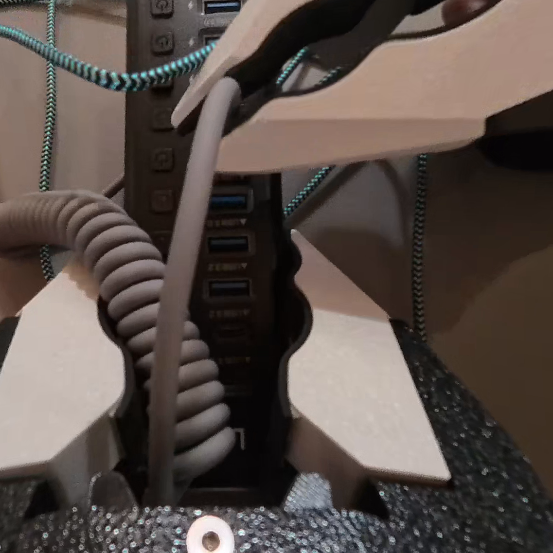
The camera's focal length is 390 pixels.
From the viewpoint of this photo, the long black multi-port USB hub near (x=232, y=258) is 4.7 inches away.
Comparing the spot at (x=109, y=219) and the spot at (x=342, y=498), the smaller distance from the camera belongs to the spot at (x=342, y=498).
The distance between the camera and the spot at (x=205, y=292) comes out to 4.5 inches.
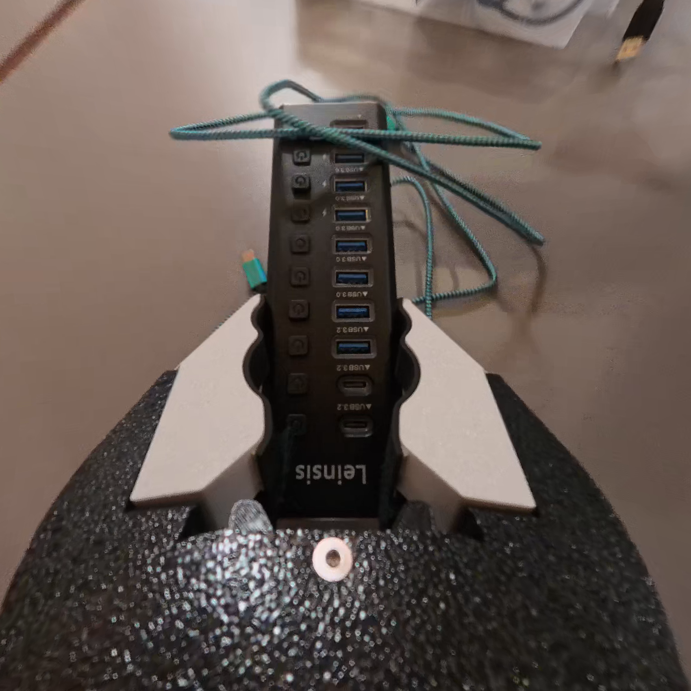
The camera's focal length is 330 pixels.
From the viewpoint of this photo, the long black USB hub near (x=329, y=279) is 4.9 inches away.
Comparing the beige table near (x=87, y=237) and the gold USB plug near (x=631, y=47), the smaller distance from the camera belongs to the beige table.
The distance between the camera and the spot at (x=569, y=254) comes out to 7.9 inches.
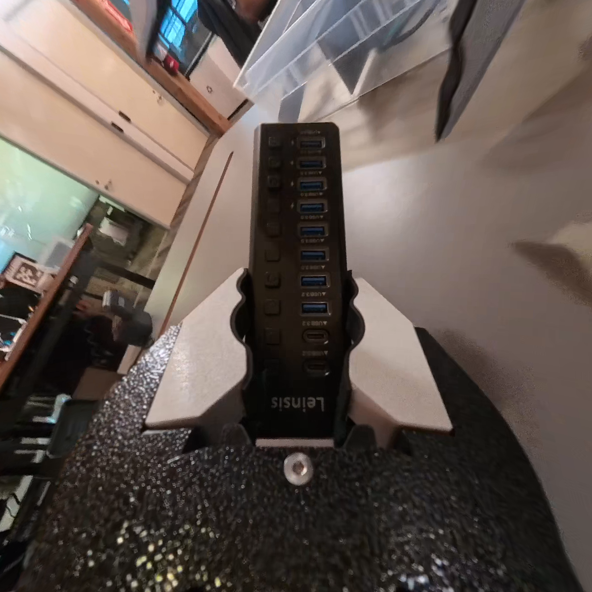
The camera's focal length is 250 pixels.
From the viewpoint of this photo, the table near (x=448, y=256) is 6.4 inches away.
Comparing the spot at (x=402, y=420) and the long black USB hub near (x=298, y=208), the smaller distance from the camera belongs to the spot at (x=402, y=420).
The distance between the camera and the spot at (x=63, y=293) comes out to 52.9 inches.
